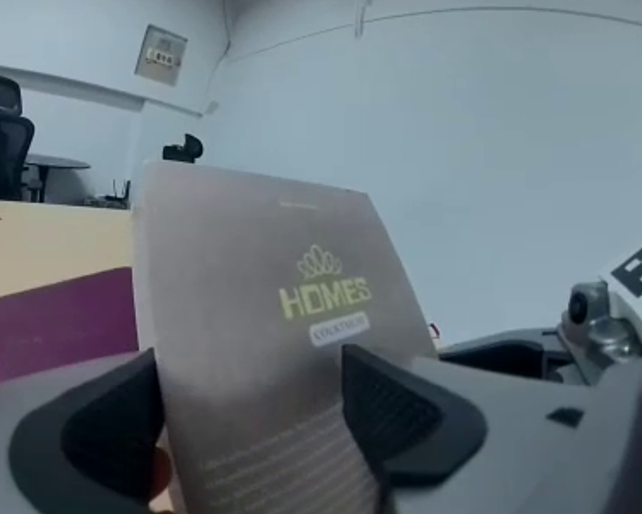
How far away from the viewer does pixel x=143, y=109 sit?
1.86m

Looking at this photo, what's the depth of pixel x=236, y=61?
2.05m

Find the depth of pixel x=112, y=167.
1.89m

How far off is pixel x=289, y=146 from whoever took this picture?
1.74m

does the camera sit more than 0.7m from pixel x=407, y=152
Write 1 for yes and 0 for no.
1

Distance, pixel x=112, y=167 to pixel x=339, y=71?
2.25m

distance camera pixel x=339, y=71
1.45m

